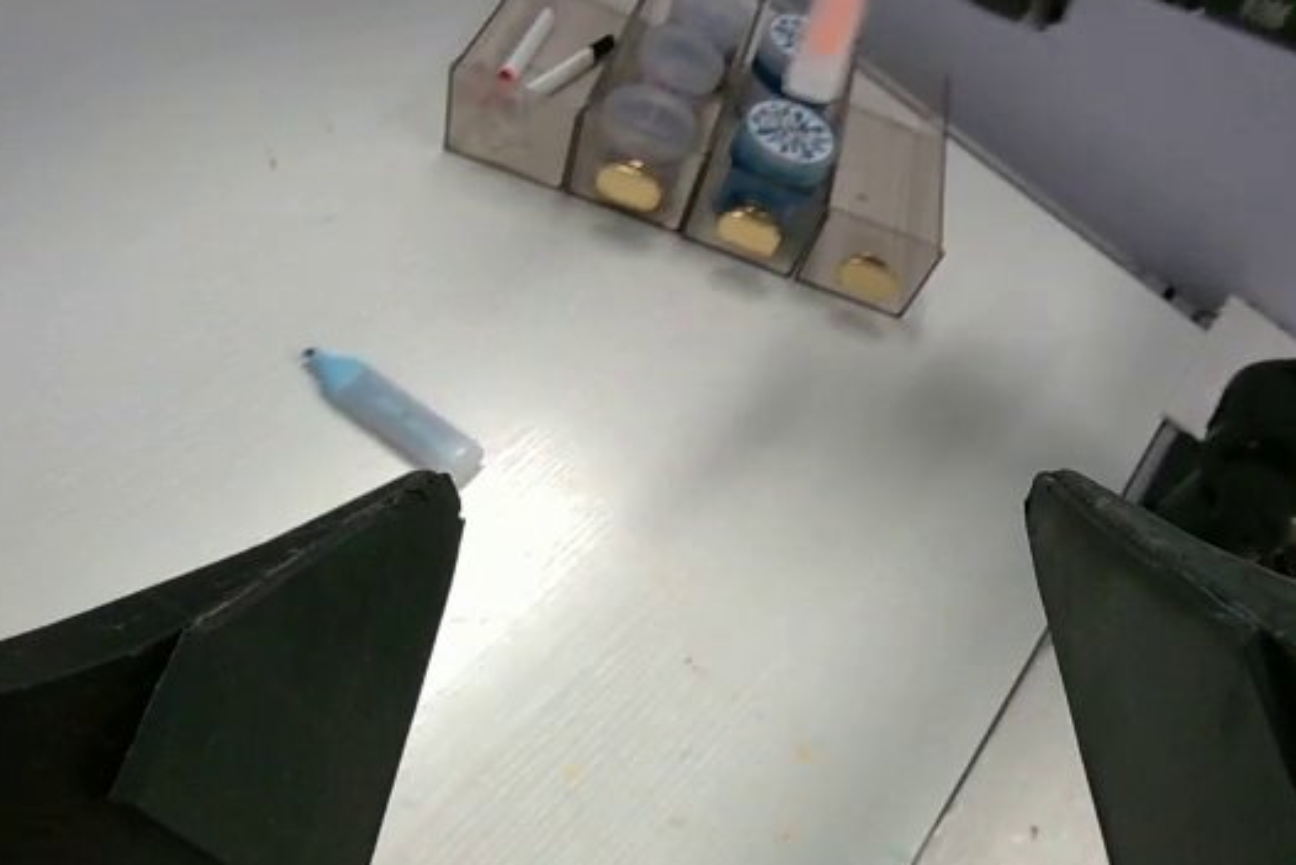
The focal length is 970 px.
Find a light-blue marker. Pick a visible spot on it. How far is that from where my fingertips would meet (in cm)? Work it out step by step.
Where the fingertips would meet: at (740, 489), depth ≈ 14.9 cm
Light-blue marker: at (395, 417), depth ≈ 47.0 cm
Ahead = object depth - fingertip depth = 47.0 - 14.9 = 32.1 cm
Right of the fingertips ≈ -18.1 cm
Down from the fingertips ≈ 0.0 cm
Distance = sqrt(ahead^2 + right^2 + down^2) = sqrt(32.1^2 + (-18.1)^2 + 0.0^2) = 36.9 cm
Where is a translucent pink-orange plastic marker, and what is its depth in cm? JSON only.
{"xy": [816, 72], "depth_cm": 43.4}
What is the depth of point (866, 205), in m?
0.72
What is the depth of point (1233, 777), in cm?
8.5
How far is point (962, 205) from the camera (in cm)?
76.7
